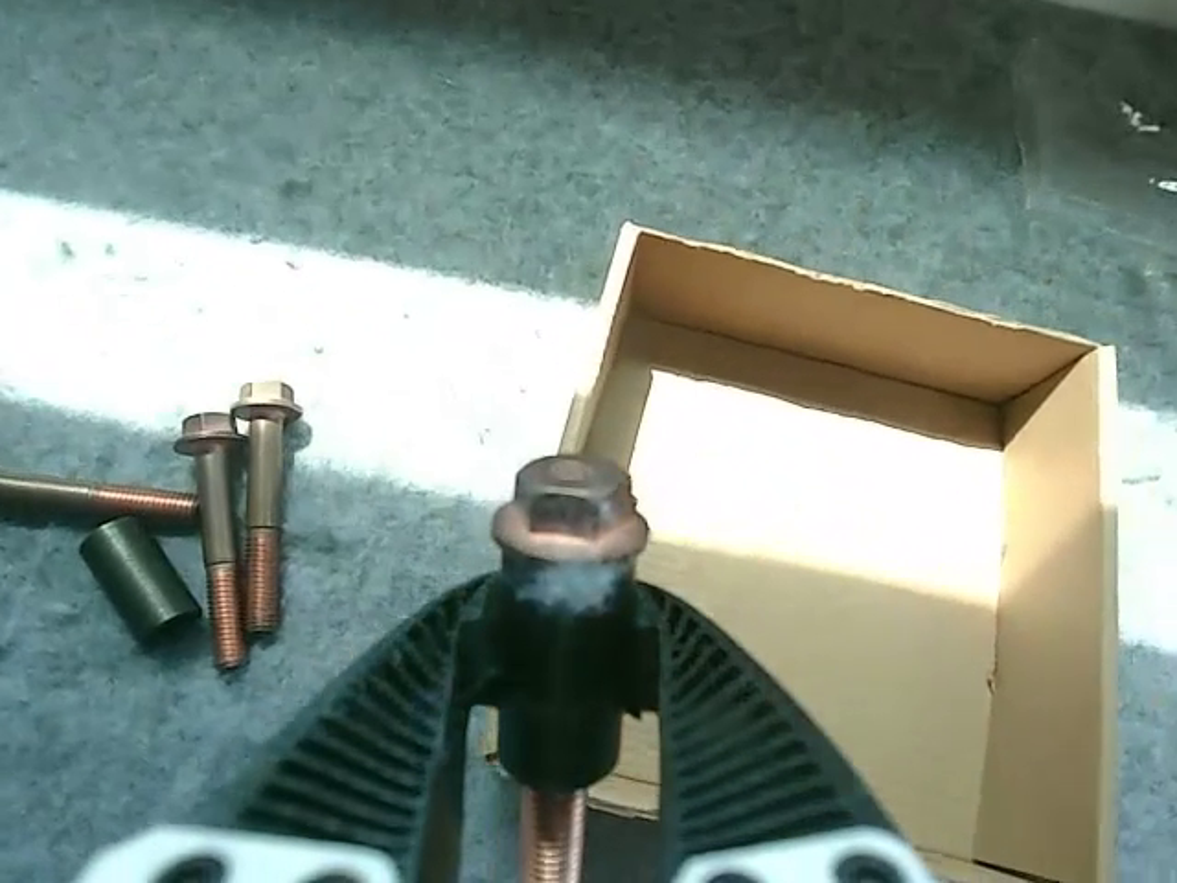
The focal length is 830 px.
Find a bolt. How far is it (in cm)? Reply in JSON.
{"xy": [267, 405], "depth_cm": 24.6}
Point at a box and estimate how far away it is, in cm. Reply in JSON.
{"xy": [876, 479], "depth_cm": 27.7}
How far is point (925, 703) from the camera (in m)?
0.253
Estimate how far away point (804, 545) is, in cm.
26.6
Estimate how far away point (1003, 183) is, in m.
0.330
